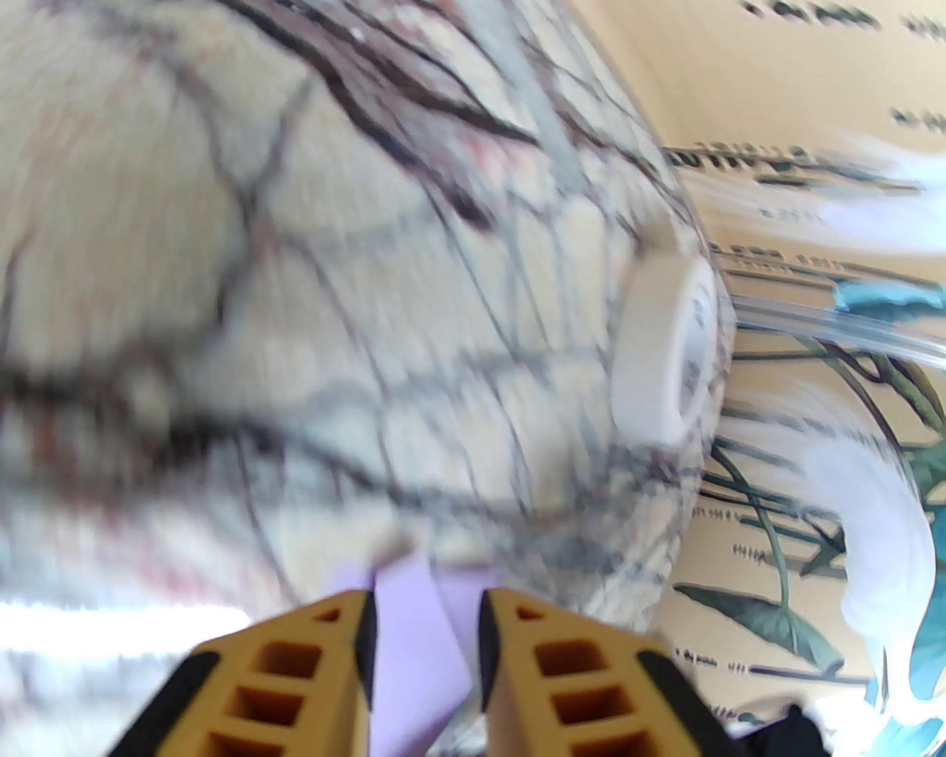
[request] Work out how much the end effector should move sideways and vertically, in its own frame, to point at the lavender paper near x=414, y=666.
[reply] It's 0.1 centimeters to the right and 11.4 centimeters down.
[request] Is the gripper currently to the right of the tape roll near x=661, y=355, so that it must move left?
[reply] no
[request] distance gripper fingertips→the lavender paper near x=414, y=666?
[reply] Approximately 12.1 centimeters.
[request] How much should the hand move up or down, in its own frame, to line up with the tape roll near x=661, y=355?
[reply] The gripper's vertical error to the tape roll near x=661, y=355, expressed in its own frame, is 2.1 centimeters down.
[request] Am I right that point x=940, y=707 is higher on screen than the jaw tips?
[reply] No.
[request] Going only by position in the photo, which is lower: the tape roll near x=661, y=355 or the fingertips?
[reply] The fingertips are lower in the photo.
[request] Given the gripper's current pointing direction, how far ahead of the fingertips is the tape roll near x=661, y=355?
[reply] 14.4 centimeters or so.
